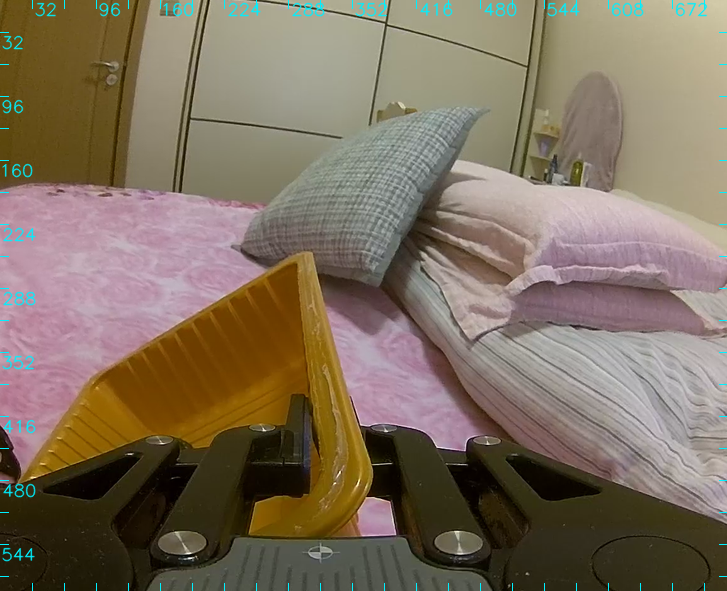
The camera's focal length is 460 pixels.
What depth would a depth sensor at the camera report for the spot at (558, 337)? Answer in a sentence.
Its depth is about 43.4 cm.
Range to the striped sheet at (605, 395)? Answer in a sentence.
Its depth is about 33.0 cm.
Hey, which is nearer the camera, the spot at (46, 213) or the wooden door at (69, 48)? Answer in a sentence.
The spot at (46, 213) is in front.
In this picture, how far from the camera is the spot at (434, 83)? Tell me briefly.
About 224.2 cm.
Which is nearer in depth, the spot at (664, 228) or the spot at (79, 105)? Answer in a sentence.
I'd say the spot at (664, 228).
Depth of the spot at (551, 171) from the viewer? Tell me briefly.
Close to 216.1 cm.
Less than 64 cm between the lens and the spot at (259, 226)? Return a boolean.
False
